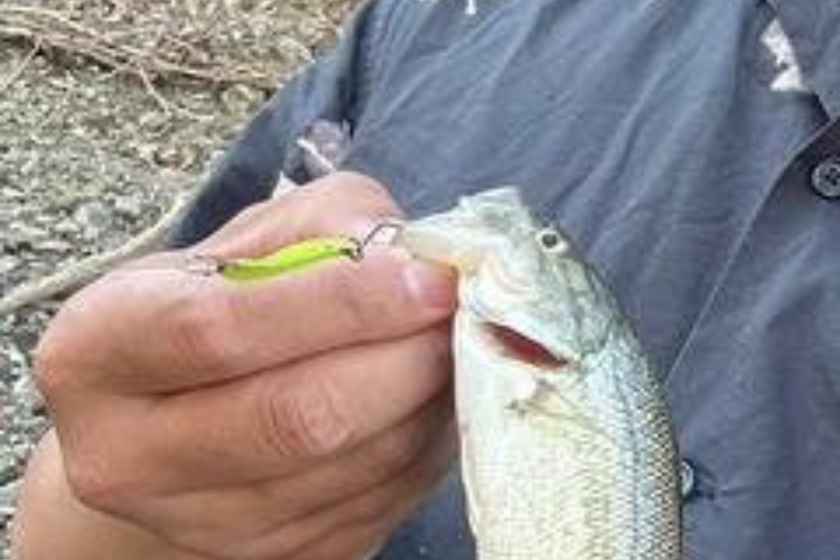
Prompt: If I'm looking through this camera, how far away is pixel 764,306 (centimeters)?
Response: 63.8 cm or so.

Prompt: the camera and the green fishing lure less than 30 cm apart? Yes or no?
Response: No

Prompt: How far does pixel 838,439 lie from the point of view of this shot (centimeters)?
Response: It's roughly 62.3 cm from the lens.

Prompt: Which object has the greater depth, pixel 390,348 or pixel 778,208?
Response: I'd go with pixel 778,208.

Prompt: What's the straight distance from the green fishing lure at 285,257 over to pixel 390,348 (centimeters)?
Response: Best guess: 3.1 cm.

